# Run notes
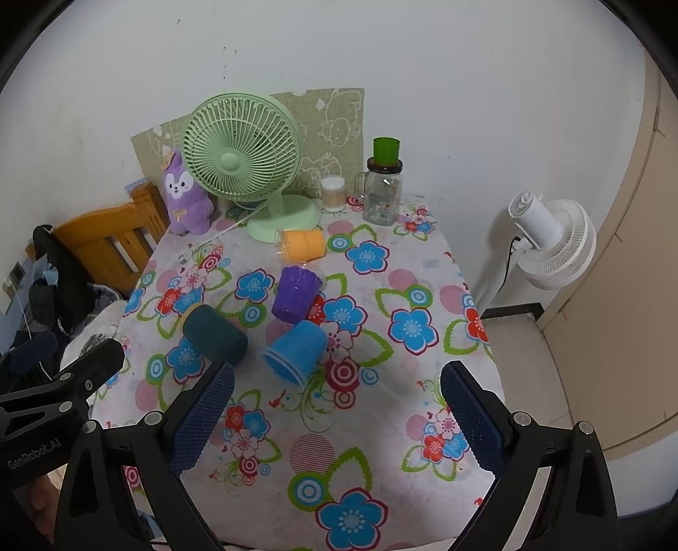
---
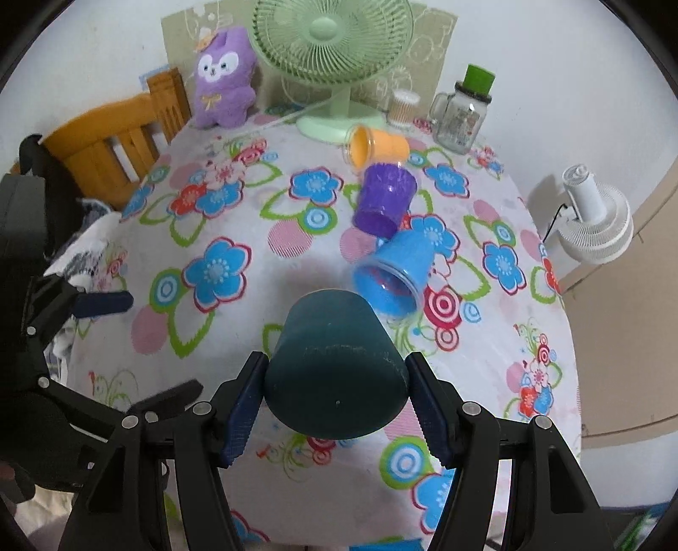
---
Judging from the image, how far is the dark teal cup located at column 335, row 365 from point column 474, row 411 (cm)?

5.3

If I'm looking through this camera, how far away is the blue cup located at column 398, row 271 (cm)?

20.6

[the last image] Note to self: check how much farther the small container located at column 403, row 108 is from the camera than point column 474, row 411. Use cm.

34.0

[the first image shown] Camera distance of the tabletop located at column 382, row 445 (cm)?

28.7

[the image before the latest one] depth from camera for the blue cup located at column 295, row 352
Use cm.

31.1

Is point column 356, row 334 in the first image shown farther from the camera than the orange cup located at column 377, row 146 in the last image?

yes

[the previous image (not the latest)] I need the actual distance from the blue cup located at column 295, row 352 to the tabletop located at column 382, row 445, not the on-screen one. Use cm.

16.5

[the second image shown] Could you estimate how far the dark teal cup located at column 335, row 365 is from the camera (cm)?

9.3

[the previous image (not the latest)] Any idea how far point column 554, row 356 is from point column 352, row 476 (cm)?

140.1

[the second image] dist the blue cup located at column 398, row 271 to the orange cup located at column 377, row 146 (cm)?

21.0

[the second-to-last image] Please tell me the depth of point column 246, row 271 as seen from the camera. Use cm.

49.4

